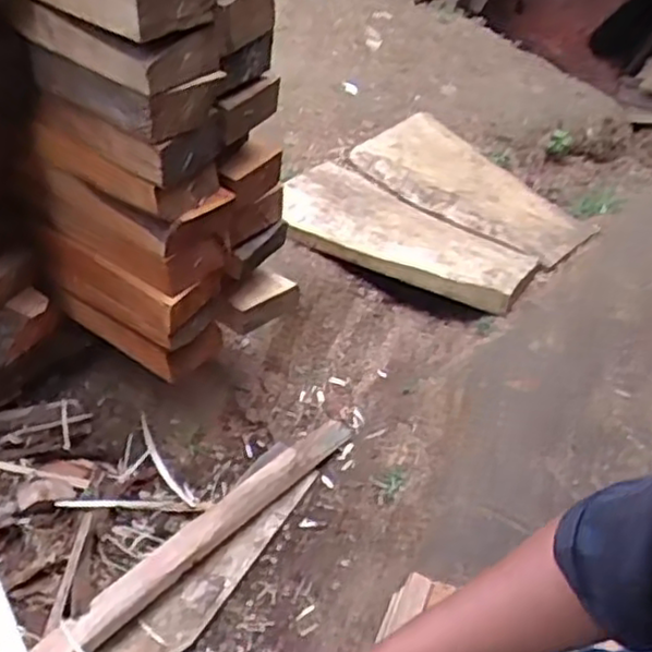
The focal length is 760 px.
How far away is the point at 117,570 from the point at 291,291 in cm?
54.5

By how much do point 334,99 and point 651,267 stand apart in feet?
3.281

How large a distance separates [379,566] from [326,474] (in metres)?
0.242

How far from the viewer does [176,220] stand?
1.014m

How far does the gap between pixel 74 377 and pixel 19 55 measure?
608mm

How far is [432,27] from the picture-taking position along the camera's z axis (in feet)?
7.820

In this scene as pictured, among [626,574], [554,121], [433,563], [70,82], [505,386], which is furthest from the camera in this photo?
[554,121]

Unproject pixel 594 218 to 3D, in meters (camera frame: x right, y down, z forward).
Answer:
(0.671, -0.268, 1.872)

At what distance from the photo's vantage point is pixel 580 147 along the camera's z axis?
7.276 ft

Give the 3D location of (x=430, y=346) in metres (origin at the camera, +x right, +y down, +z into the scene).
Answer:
(0.227, 0.044, 1.648)

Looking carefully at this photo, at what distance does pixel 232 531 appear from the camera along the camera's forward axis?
1272 mm

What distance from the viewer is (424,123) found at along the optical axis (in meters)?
2.076

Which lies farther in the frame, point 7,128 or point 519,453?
point 519,453

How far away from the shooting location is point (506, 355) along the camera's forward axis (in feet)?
4.990

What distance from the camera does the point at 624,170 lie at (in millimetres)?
2305

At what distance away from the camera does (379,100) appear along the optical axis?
2186mm

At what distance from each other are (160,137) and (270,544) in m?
0.738

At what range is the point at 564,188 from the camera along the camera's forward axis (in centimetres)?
216.5

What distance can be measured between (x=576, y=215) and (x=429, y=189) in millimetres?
375

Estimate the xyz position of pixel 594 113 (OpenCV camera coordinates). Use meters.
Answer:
(0.826, -0.652, 2.305)

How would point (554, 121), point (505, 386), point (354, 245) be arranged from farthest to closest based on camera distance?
1. point (554, 121)
2. point (354, 245)
3. point (505, 386)

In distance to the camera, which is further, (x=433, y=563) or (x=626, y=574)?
(x=433, y=563)

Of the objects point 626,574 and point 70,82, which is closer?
point 626,574
